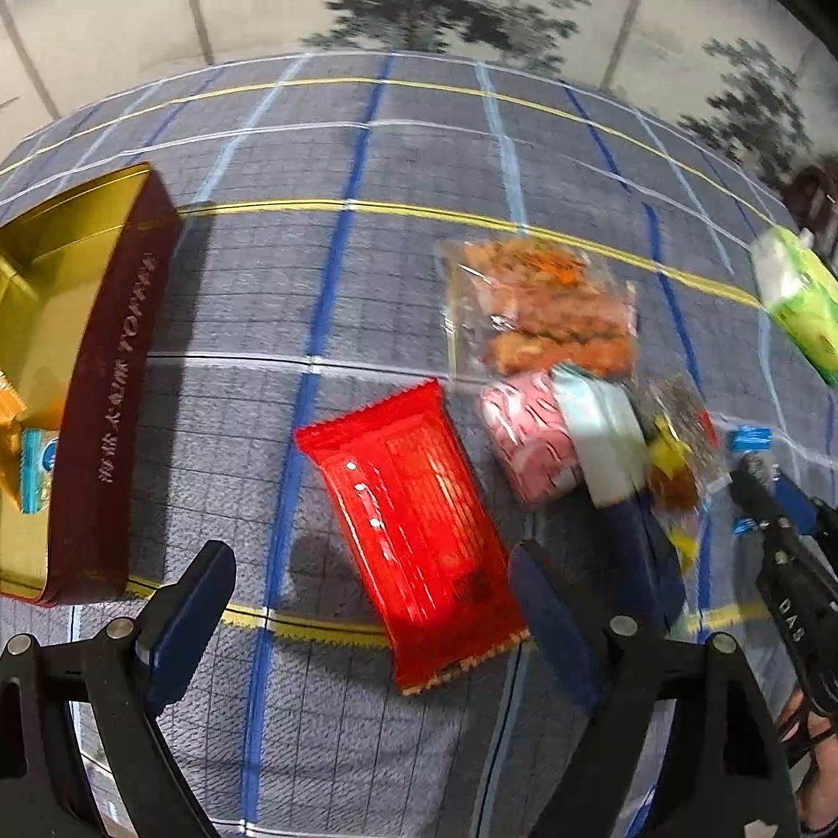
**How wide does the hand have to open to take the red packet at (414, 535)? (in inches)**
2.1 in

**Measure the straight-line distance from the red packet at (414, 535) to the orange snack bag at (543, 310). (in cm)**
10.8 cm

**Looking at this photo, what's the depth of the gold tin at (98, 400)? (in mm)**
137 mm

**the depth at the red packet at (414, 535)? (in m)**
0.142 m

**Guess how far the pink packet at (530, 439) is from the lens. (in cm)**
14.1 cm

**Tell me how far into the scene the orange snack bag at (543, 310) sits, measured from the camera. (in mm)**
153 mm

